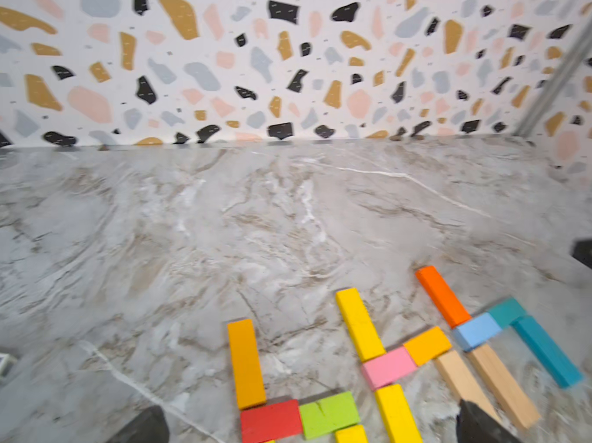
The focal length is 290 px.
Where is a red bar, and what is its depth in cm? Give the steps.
Position in the image: (267, 422)
Opposite edges: (241, 430), (300, 416)
Size in the image = √((300 - 241)² + (430 - 416)²) = 61 px
Real size ≈ 5.9 cm
Depth = focal length × real size / size in the image = 290 × 5.9 / 61 = 28.0 cm
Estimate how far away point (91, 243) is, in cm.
39.8
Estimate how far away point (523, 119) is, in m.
0.788
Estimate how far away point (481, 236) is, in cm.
52.3
